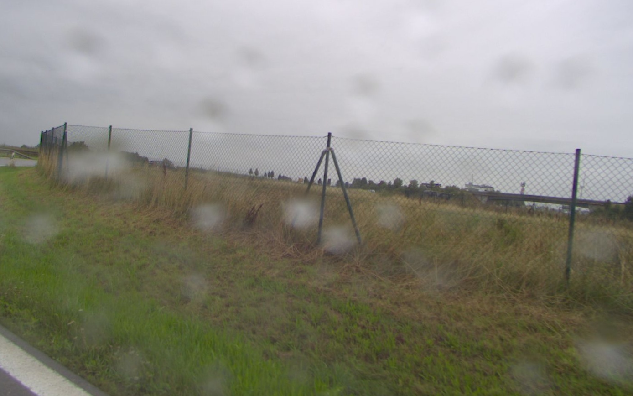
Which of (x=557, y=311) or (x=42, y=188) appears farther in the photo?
(x=42, y=188)

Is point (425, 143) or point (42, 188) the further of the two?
point (42, 188)

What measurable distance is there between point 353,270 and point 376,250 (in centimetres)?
43

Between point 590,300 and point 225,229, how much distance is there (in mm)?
5354

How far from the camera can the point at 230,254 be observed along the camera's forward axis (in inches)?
277

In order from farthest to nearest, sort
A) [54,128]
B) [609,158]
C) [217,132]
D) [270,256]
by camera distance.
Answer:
[54,128]
[217,132]
[270,256]
[609,158]

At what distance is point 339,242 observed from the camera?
6.59 metres

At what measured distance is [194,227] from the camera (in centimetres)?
819

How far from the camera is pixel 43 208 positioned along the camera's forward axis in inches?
404

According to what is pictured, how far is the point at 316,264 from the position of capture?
257 inches

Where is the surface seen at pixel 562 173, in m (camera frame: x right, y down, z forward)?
(2.93, -0.28, 5.61)

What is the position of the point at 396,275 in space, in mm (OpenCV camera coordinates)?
(1056, 997, 6139)

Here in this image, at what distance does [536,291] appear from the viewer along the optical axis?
5592mm

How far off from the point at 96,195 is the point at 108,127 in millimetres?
1701

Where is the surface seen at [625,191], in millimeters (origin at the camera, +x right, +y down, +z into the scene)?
(3443, -70, 5296)

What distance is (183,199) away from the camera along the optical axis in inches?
346

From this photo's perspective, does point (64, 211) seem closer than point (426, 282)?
No

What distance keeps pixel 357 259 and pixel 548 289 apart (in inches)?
92.2

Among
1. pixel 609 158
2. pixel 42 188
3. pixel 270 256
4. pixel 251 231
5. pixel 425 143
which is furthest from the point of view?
pixel 42 188

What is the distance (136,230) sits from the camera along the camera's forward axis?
27.1 ft

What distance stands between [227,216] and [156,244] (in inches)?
51.5

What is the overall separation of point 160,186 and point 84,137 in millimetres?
4292

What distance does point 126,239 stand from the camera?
795 cm
